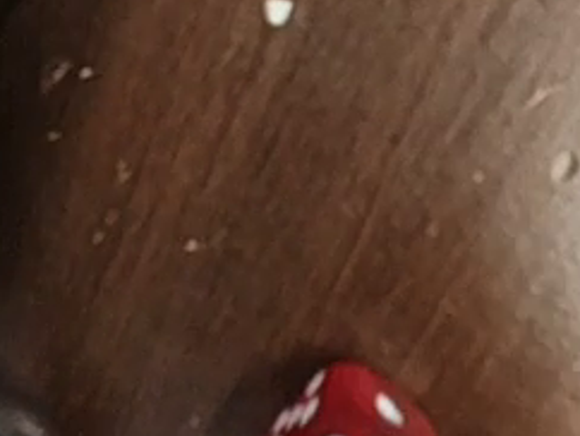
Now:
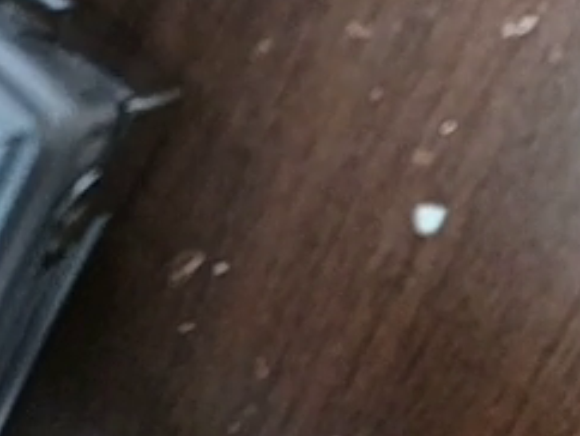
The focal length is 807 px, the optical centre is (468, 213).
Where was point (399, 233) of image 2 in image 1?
[250, 25]
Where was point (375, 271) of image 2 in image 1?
[228, 64]
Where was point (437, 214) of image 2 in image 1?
[285, 6]
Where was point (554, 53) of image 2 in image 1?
out of view
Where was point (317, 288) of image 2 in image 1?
[175, 85]
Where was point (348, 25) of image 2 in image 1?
out of view
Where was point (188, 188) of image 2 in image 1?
out of view
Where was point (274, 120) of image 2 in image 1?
out of view
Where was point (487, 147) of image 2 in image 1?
out of view
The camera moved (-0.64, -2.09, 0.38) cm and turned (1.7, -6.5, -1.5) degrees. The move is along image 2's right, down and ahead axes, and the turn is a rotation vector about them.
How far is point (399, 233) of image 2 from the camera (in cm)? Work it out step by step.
Same point in image 1: (250, 25)
Lens distortion: too large to triangulate
Depth ≈ 8.5 cm
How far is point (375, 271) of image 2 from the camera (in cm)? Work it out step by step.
Same point in image 1: (228, 64)
Lens distortion: too large to triangulate
Depth ≈ 8.6 cm
